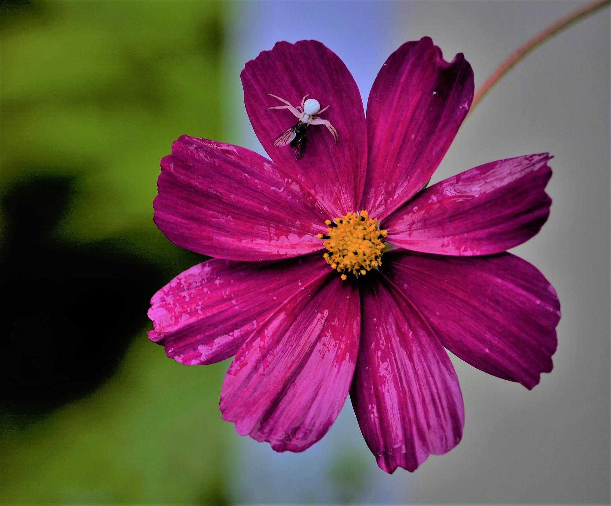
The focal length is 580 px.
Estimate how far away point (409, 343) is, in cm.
9.3
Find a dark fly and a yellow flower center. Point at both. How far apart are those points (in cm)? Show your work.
Dark fly: at (294, 138), depth ≈ 9.5 cm
Yellow flower center: at (353, 244), depth ≈ 9.5 cm
Difference in the image plane ≈ 2.0 cm
Depth difference = 9.5 - 9.5 = 0.0 cm
Straight-line distance = √(difference in the image plane² + depth difference²) = √(2.0² + 0.0²) = 2.0 cm
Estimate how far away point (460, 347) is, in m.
0.091
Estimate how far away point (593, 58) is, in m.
0.122
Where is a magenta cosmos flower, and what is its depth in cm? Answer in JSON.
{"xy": [353, 257], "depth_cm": 9.5}
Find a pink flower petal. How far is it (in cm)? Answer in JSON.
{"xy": [403, 384], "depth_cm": 9.3}
